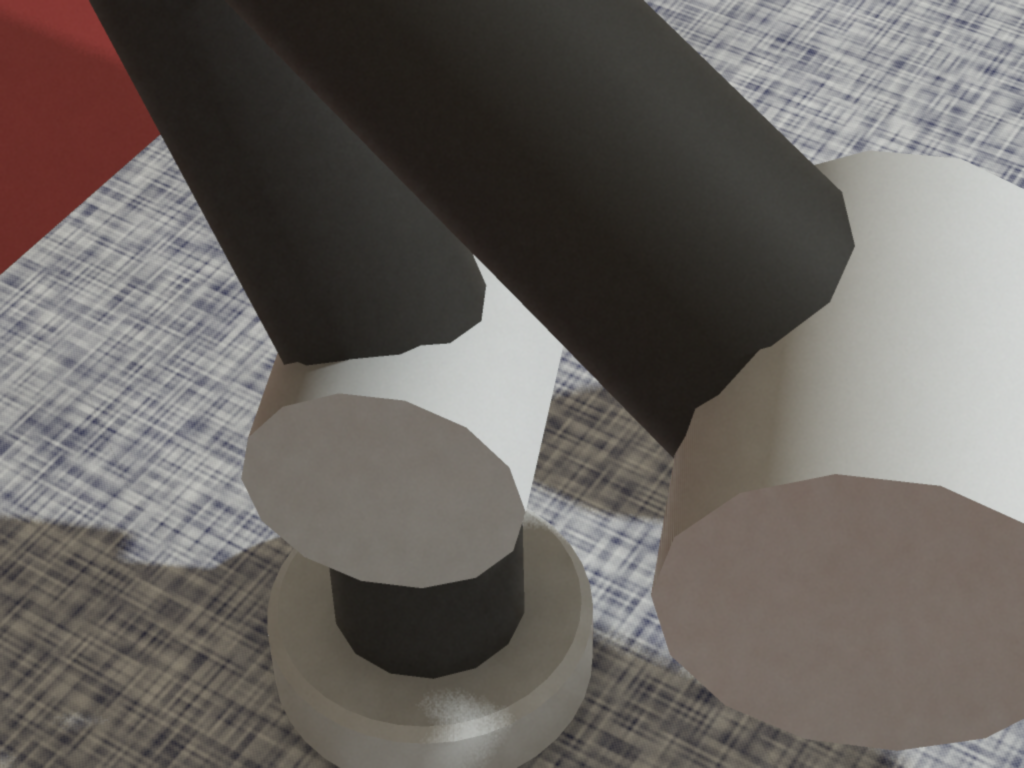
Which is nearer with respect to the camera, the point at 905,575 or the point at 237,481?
the point at 905,575

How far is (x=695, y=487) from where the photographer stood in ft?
1.449

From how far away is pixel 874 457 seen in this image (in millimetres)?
419

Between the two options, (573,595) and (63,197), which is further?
(63,197)

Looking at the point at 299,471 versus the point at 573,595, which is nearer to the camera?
the point at 299,471

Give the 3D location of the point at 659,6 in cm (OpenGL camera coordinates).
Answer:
(7.0, 18.0, -107.1)

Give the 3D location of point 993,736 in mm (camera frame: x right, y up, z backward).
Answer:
(167, -122, -778)

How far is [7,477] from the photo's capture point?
870 mm

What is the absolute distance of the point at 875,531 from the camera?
42.6 cm

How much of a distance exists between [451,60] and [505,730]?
33.5 centimetres

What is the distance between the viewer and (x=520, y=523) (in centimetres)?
66.8

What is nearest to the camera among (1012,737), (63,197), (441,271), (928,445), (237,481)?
(928,445)

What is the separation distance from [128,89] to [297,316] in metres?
1.406

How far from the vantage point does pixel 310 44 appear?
487mm

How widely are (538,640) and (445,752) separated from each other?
0.051 meters

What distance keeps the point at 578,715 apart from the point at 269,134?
279mm

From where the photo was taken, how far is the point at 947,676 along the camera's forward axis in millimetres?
454

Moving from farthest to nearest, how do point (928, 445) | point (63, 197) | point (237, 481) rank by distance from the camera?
point (63, 197) > point (237, 481) > point (928, 445)

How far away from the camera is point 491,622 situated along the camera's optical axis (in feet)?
2.460

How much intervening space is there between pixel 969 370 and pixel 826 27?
2.115 feet

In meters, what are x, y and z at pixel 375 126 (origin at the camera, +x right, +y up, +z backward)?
(-0.030, 0.056, -0.487)

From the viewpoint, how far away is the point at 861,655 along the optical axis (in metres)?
0.454

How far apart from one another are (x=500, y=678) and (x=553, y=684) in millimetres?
18
